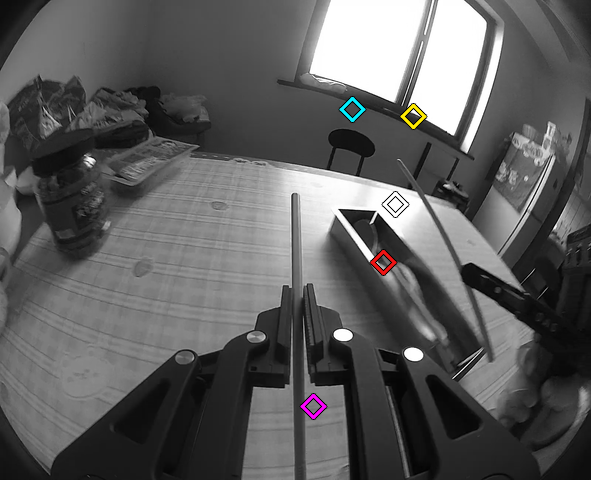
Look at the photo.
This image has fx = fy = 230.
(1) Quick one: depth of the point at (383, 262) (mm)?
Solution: The depth is 297mm.
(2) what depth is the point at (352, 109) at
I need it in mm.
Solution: Its depth is about 1093mm.
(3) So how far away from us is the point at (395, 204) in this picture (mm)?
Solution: Roughly 512mm.
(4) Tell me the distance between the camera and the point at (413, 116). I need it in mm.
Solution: Somewhere near 1249mm.
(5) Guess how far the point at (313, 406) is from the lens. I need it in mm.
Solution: I'd estimate 152mm.
